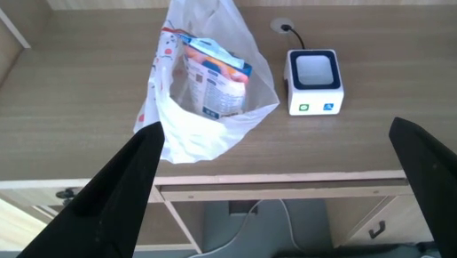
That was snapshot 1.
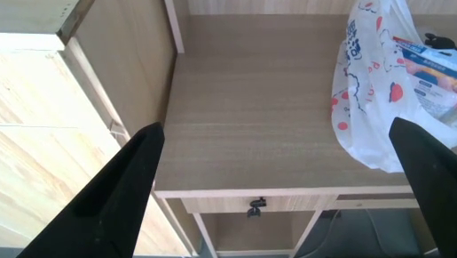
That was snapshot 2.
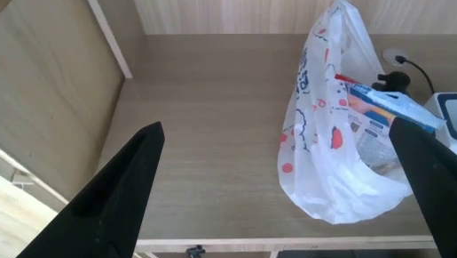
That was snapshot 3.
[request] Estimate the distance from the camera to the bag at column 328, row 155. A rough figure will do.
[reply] 39 cm.
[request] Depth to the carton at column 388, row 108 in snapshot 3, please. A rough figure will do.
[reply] 39 cm.
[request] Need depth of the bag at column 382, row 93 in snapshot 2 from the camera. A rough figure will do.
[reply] 44 cm.
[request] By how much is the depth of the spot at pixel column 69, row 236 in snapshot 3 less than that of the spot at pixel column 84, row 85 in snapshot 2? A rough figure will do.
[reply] 28 cm.
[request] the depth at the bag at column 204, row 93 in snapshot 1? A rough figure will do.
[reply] 52 cm.
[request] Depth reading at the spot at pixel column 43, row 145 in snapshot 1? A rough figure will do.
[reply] 54 cm.
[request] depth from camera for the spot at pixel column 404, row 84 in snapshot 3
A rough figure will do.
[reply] 42 cm.
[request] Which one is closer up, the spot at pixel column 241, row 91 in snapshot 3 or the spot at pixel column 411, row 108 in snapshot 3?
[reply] The spot at pixel column 411, row 108 in snapshot 3.
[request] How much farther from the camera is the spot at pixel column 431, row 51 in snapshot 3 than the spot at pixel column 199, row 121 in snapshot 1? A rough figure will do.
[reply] 23 cm.
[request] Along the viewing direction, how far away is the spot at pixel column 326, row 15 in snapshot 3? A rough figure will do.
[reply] 52 cm.
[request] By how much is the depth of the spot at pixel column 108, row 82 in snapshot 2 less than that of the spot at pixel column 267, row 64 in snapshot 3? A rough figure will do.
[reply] 25 cm.
